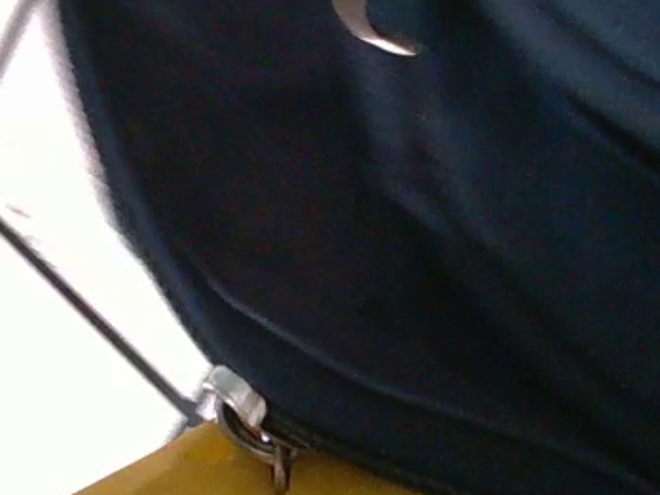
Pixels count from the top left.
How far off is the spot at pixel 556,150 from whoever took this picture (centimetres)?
13.0

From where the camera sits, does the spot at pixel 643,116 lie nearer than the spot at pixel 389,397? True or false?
False

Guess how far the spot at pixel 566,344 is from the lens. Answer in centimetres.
12.5

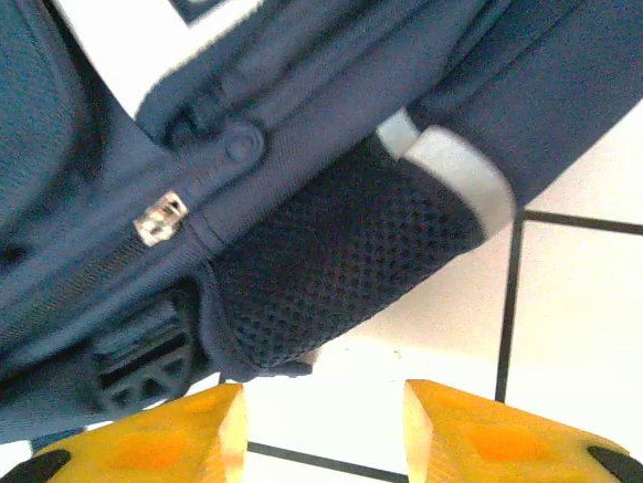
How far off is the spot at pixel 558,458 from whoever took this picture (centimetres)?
6.1

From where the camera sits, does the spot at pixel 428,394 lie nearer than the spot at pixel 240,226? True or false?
True

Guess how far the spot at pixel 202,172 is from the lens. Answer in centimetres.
12.4

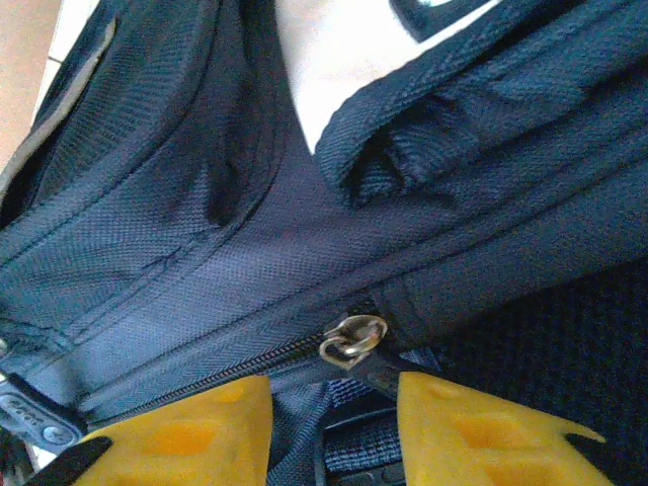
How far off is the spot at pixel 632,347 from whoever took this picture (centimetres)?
8.8

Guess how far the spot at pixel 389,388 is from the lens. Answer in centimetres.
9.7

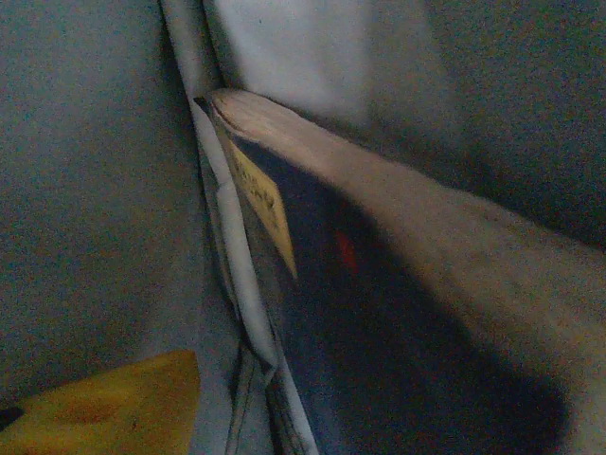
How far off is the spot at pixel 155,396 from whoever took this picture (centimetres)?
7.1

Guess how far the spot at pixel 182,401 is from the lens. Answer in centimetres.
8.4

